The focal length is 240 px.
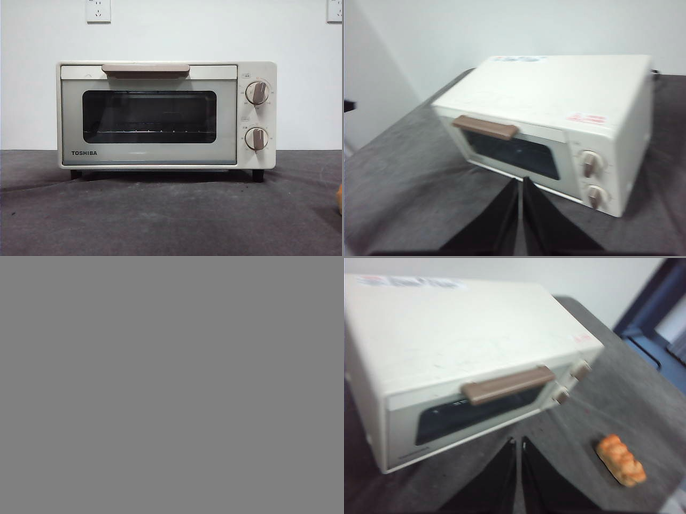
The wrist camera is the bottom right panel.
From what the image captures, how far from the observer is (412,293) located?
33.4cm

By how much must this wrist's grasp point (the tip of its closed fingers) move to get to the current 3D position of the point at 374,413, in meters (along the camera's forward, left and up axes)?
(0.127, 0.149, 0.001)

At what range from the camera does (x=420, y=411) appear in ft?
0.89

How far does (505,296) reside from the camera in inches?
16.94

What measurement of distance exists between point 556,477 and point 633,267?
1477 mm

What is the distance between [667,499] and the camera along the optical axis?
20.37 inches

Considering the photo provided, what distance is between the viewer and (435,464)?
1.292 ft

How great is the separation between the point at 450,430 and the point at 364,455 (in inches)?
5.47

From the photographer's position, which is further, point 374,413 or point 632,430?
point 632,430

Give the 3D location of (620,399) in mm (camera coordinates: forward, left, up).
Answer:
(708, -295, -37)

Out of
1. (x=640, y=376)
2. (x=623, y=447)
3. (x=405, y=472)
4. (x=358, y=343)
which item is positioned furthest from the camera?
(x=640, y=376)

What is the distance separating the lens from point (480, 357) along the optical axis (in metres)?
0.29

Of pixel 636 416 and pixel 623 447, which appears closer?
pixel 623 447

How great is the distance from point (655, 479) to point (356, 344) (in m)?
0.61

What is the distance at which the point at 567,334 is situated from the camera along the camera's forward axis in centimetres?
41.2

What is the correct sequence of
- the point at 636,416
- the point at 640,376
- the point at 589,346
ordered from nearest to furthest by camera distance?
the point at 589,346 → the point at 636,416 → the point at 640,376

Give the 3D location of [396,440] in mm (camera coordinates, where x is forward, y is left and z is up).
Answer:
(288, 145, -64)

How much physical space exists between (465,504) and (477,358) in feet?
0.77

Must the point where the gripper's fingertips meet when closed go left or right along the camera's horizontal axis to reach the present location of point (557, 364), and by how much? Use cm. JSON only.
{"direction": "right", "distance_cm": 6.0}

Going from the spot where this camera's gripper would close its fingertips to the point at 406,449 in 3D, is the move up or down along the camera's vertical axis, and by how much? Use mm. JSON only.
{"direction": "down", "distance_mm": 54}

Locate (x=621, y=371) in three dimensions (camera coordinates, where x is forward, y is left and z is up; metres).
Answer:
(0.820, -0.343, 0.050)

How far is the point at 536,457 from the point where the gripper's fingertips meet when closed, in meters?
0.03

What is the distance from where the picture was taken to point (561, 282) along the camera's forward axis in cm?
102.4

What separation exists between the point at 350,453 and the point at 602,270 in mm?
1183

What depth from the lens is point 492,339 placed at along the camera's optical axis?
0.33 metres

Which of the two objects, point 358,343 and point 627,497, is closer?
point 358,343

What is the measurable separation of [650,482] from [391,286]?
1.997 ft
